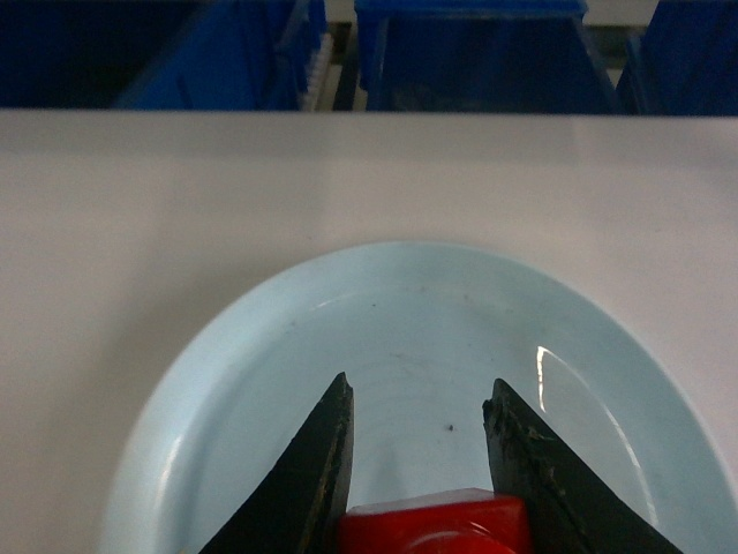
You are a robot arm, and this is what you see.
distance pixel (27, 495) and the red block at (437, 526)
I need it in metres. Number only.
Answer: 0.16
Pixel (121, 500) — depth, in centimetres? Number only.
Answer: 14
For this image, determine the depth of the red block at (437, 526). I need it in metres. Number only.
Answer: 0.07
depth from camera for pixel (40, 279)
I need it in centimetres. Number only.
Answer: 21
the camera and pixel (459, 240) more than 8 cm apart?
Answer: yes
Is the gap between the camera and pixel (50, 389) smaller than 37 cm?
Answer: yes
